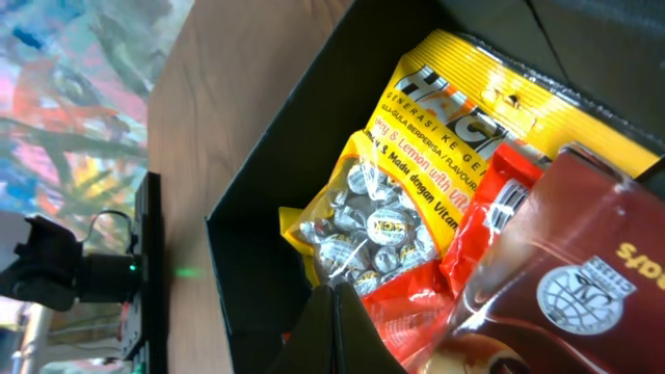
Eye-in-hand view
[INFO] pixel (583, 115) depth (from camera): 0.133 metres
[INFO] camera depth of pixel (457, 70): 0.167 metres
[INFO] pixel (64, 79) camera range: 0.955 metres
[INFO] pixel (240, 195) z-depth: 0.210 metres
[INFO] camera range gap pixel (240, 353) over pixel (573, 161): 0.054 metres
